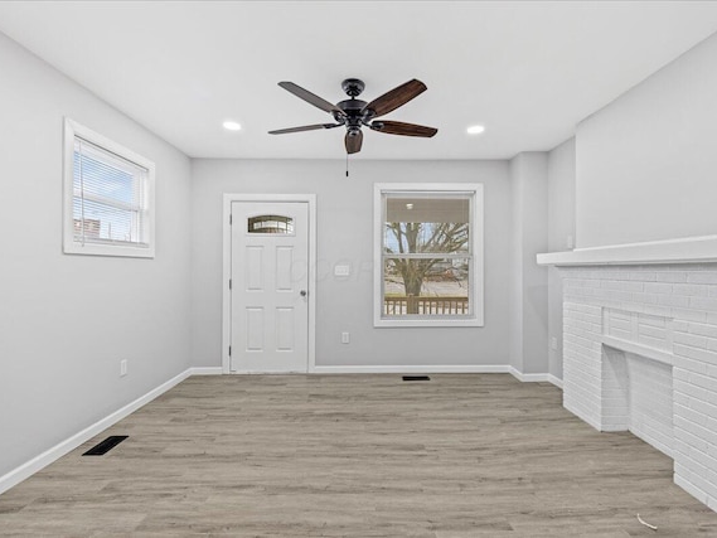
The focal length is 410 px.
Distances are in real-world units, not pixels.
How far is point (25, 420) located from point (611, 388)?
388 cm

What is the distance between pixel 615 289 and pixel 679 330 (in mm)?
612

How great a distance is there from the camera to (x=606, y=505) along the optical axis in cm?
208

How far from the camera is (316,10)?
6.61 ft

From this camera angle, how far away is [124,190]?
3522mm

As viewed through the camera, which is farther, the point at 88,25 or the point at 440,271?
the point at 440,271

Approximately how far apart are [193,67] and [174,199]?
203 centimetres

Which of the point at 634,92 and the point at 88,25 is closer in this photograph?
the point at 88,25

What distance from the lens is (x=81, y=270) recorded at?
288 centimetres

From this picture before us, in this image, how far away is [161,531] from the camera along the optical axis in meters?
1.92

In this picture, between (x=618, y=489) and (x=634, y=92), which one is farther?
(x=634, y=92)

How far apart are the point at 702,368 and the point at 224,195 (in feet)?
14.7

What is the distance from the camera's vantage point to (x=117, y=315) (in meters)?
3.31

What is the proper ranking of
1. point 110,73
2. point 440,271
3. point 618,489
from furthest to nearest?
point 440,271 → point 110,73 → point 618,489

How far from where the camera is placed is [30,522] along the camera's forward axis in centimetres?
200

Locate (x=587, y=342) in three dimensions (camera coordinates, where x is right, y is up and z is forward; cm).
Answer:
(183, -58, 320)

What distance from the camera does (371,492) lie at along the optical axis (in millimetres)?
2235

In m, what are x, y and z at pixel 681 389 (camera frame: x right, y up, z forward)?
(1.84, -0.69, 2.28)

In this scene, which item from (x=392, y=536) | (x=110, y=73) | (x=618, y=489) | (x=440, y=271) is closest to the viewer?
(x=392, y=536)

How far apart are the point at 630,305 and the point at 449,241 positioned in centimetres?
237

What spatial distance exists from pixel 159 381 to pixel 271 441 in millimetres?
1737

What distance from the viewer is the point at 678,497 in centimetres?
215

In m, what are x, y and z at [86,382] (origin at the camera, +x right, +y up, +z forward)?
(-1.94, -0.81, 2.94)
